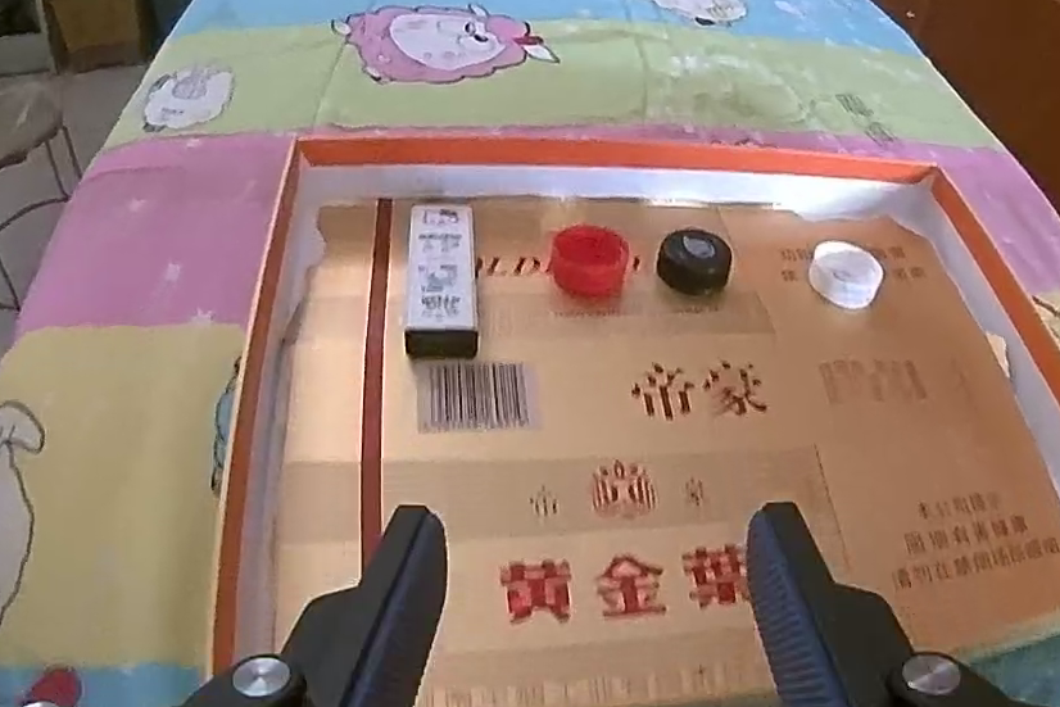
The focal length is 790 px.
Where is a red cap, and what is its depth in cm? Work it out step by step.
Location: (592, 261)
Endpoints: (550, 255), (628, 271)
Apparent size = sqrt((628 - 550)^2 + (271 - 255)^2) = 80 px
True size: about 3.0 cm
Distance from the camera = focal length * true size / apparent size = 790 * 3.0 / 80 = 29.6 cm
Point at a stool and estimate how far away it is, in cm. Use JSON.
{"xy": [1, 155], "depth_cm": 88.8}
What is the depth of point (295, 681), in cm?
7.5
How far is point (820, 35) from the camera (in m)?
0.541
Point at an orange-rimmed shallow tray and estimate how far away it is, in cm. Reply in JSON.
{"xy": [271, 312], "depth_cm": 25.3}
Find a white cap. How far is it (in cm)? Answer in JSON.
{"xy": [845, 273], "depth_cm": 31.6}
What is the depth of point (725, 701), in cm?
20.3
